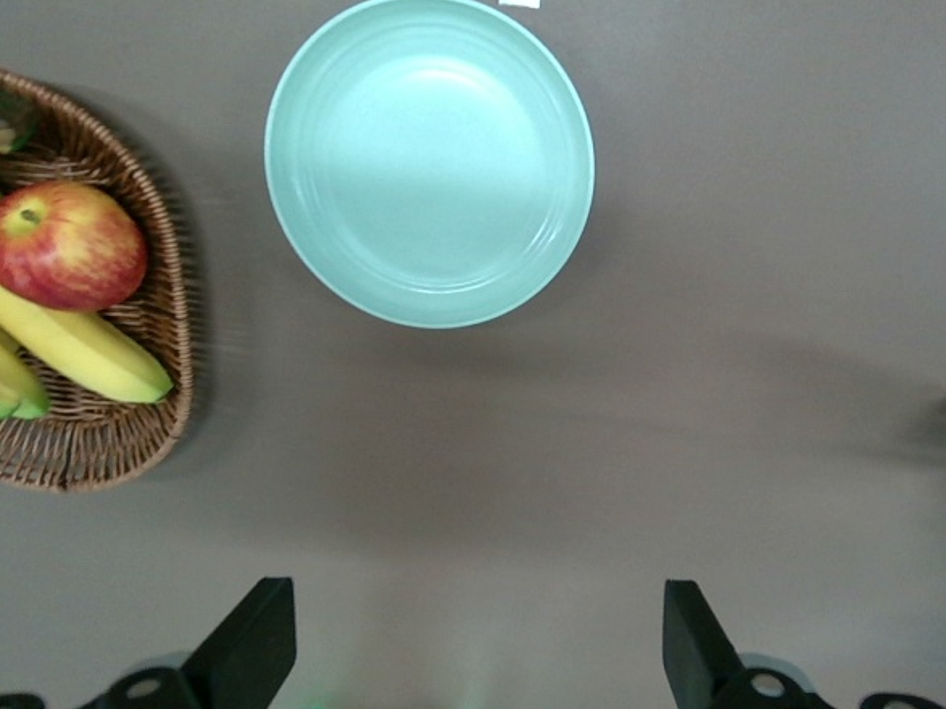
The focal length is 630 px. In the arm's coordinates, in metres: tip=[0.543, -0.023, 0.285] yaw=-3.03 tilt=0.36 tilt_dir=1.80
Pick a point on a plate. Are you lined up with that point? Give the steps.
Plate: at (431, 152)
Where the gripper would land: (484, 268)
Error right in the picture ≈ -0.031 m
Error up in the picture ≈ 0.076 m
Picture right, in the arm's axes = (cos(yaw), sin(yaw)) = (cos(-3.03), sin(-3.03)) = (-0.994, -0.111)
Picture up, in the arm's axes = (-sin(yaw), cos(yaw)) = (0.111, -0.994)
Move = error right × picture right + error up × picture up = -0.031 × (-0.994, -0.111) + 0.076 × (0.111, -0.994) = (0.039, -0.072) m
New position = tip + move = (0.543, -0.023) + (0.039, -0.072) = (0.582, -0.095) m
Length of the move = √(0.039² + (-0.072)²) = 0.082 m
Lined up (within 0.02 m)? 0.082 ≥ 0.02, so no
